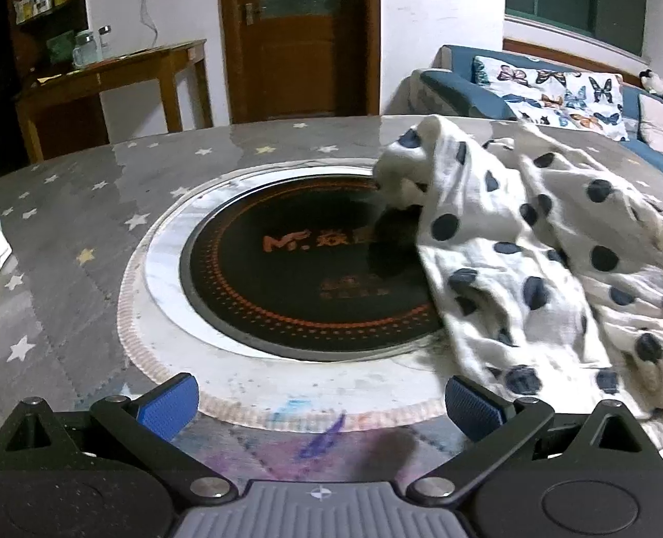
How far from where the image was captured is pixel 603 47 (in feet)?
7.147

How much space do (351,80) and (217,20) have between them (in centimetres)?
91.2

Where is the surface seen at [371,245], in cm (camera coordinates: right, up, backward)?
(2.9, 1.7, -28.6)

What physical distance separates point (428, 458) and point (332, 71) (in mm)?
2413

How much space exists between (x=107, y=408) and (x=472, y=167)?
0.852 feet

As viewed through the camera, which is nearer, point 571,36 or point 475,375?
point 475,375

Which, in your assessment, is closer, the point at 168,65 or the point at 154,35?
the point at 168,65

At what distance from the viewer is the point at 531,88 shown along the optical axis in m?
1.805

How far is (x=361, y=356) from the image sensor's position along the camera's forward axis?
20.0 centimetres

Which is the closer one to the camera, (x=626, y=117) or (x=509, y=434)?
(x=509, y=434)

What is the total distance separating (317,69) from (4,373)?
2381 mm

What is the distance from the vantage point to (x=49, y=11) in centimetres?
152.5

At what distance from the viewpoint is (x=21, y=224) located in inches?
13.27

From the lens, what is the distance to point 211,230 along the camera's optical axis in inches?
12.13

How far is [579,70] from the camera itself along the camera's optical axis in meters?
1.912

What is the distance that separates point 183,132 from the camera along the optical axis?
541mm

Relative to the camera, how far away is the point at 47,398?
166 mm

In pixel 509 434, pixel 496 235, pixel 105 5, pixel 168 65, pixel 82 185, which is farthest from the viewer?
pixel 105 5

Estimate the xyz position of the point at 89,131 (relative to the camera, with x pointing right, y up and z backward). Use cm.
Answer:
(-152.3, 89.1, -197.5)

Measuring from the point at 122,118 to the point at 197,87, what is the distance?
517 millimetres

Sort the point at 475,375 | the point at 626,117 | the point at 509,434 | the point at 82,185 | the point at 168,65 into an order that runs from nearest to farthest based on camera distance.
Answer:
the point at 509,434
the point at 475,375
the point at 82,185
the point at 168,65
the point at 626,117

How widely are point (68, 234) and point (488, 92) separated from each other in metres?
1.657

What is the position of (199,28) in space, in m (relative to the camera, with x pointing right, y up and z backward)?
(-0.719, 1.347, -1.743)
